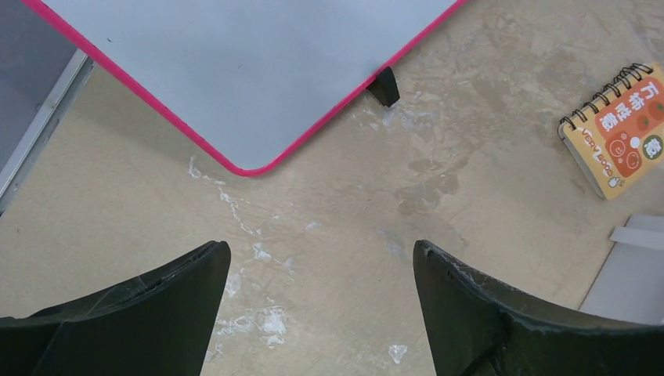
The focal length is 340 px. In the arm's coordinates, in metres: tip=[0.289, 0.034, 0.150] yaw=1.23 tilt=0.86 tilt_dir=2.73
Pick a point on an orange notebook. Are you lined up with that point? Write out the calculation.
Orange notebook: at (611, 131)
Going straight down, the gripper lands at: (314, 225)
Error right in the image ~ 0.257 m
Error up in the image ~ 0.082 m
Image right, in the arm's axes = (cos(yaw), sin(yaw)) = (cos(1.23), sin(1.23)) = (0.334, 0.942)
Image up, in the arm's axes = (-sin(yaw), cos(yaw)) = (-0.942, 0.334)
Move = error right * image right + error up * image up = 0.257 * (0.334, 0.942) + 0.082 * (-0.942, 0.334) = (0.009, 0.269) m
Target = tip + move = (0.289, 0.034) + (0.009, 0.269) = (0.298, 0.303) m
Distance to move = sqrt(0.009**2 + 0.269**2) = 0.269 m
Lined up (within 0.02 m)? 0.269 >= 0.02, so no
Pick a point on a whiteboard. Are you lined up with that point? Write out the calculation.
Whiteboard: at (247, 68)
Going straight down, the gripper lands at: (314, 225)
Error right in the image ~ -0.043 m
Error up in the image ~ 0.101 m
Image right, in the arm's axes = (cos(yaw), sin(yaw)) = (cos(1.23), sin(1.23)) = (0.334, 0.942)
Image up, in the arm's axes = (-sin(yaw), cos(yaw)) = (-0.942, 0.334)
Move = error right * image right + error up * image up = -0.043 * (0.334, 0.942) + 0.101 * (-0.942, 0.334) = (-0.110, -0.007) m
Target = tip + move = (0.289, 0.034) + (-0.110, -0.007) = (0.179, 0.027) m
Distance to move = sqrt((-0.110)**2 + (-0.007)**2) = 0.110 m
Lined up (within 0.02 m)? 0.110 >= 0.02, so no
